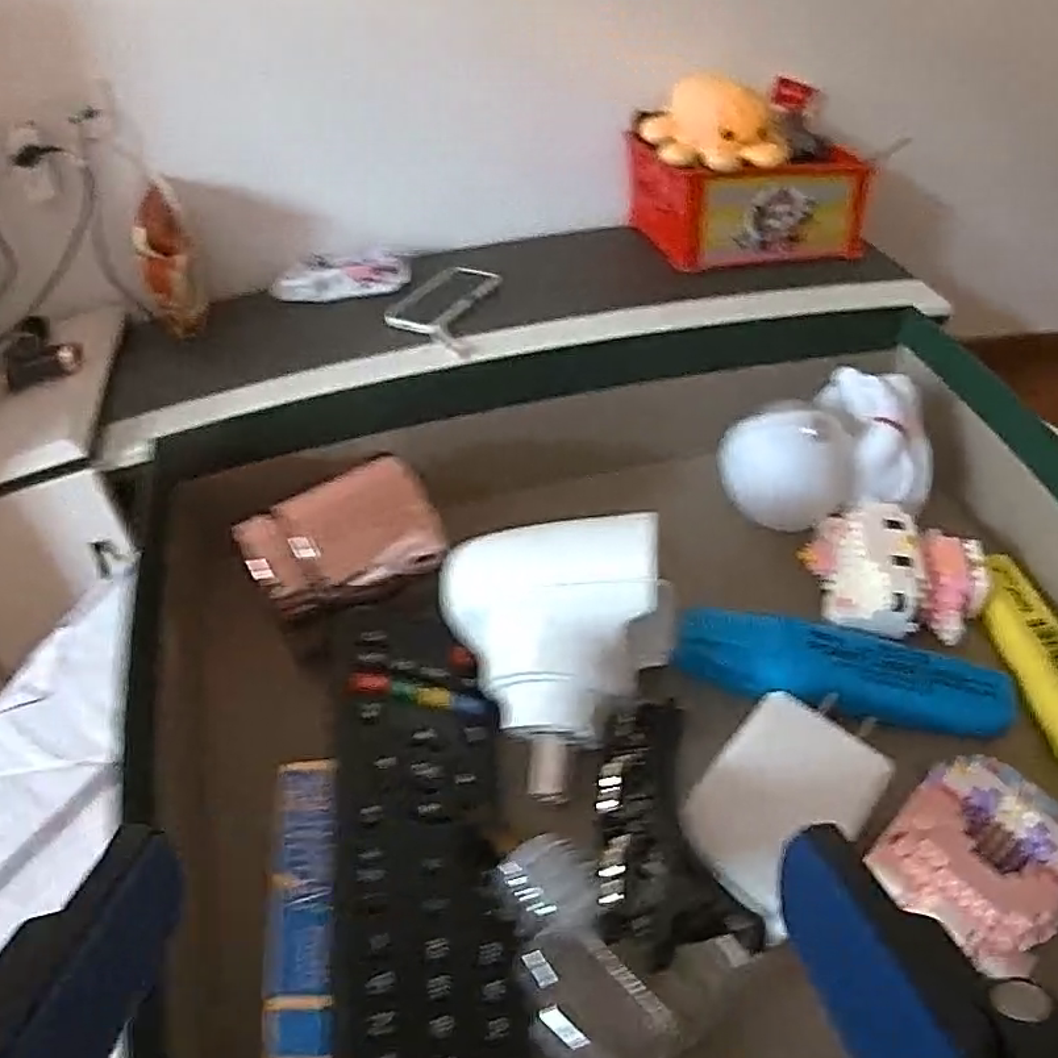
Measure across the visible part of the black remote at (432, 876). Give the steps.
Actual span ≈ 3.6 cm
Endpoints: (333, 888), (495, 869)
Span in the image = sqrt((495 - 333)^2 + (888 - 869)^2) = 163 px
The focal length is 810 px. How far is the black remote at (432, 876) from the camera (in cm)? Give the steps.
Depth = focal length * actual span / span in the image = 810 * 3.6 / 163 = 17.9 cm
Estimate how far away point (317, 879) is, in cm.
18.1
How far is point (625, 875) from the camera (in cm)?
14.7
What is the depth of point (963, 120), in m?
1.107
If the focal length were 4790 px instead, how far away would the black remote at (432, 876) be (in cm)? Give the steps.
Depth = focal length * actual span / span in the image = 4790 * 3.6 / 163 = 105.8 cm
